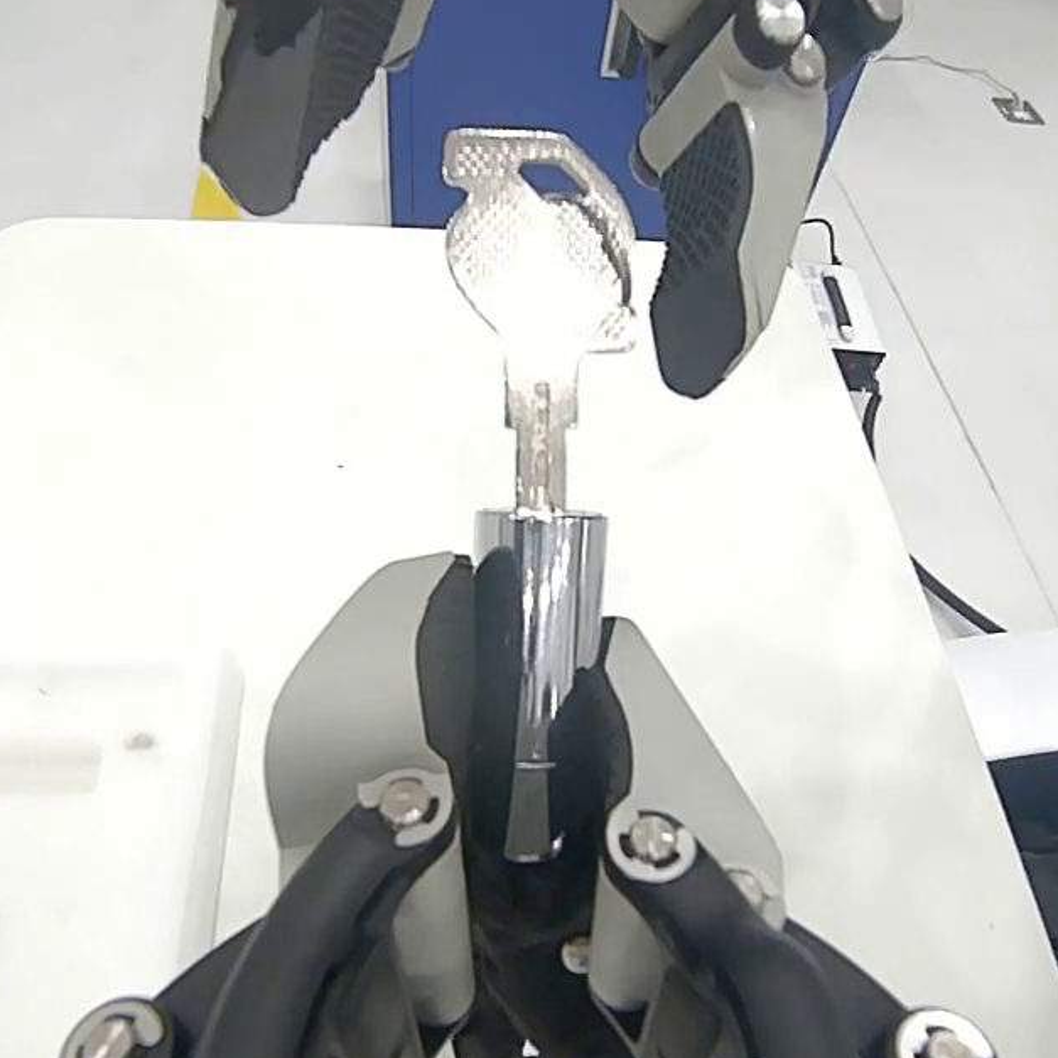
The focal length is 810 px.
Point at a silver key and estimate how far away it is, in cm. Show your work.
Pixel: (544, 265)
Edges: (535, 132), (550, 512)
Span in pixels = √((550 − 535)² + (512 − 132)²) = 380 px
Actual span ≈ 5.6 cm
Depth = focal length × actual span ÷ span in pixels = 810 × 5.6 ÷ 380 = 11.9 cm
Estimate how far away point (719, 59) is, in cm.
12.8
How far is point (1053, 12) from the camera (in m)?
2.427
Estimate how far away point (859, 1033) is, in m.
0.074
